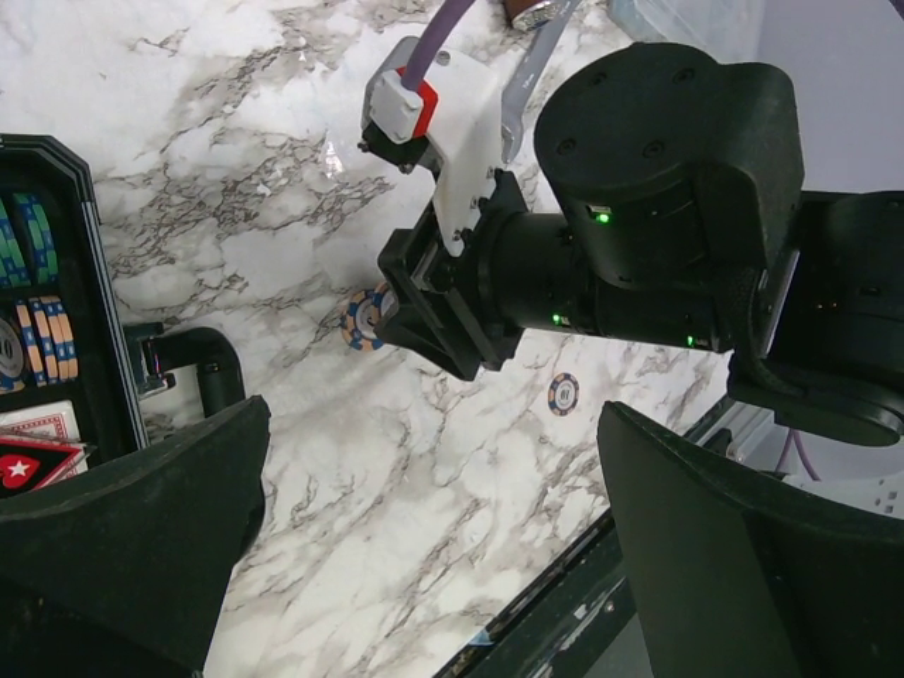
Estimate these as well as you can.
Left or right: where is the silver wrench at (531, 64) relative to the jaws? right
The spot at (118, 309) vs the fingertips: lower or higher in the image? higher
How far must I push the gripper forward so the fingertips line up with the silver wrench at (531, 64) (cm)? roughly 38.1 cm
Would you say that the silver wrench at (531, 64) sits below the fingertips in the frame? no
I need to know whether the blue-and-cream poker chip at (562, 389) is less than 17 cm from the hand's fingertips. no
